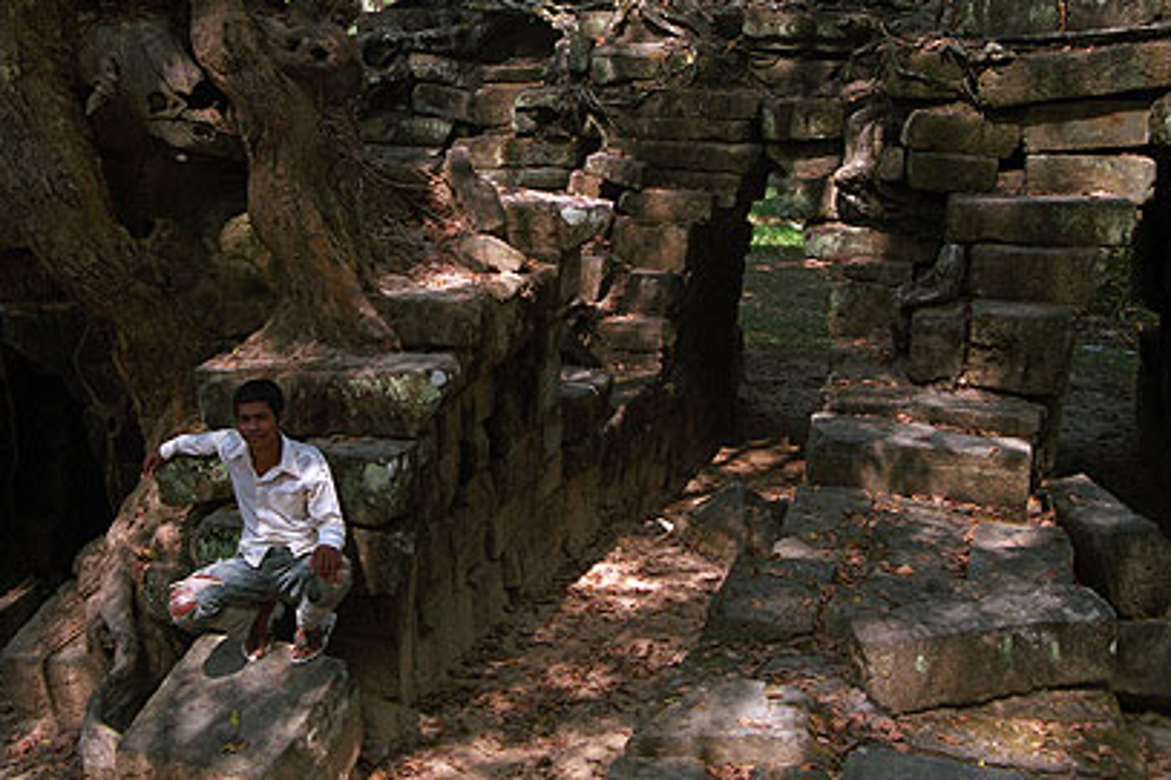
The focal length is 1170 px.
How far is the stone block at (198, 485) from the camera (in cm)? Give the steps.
Edges: (154, 482), (230, 482)
Real size ≈ 29.3 cm
Size in the image = 230 − 154 = 76 px
Distance = focal length × real size ÷ size in the image = 1170 × 29.3 ÷ 76 = 451.1 cm
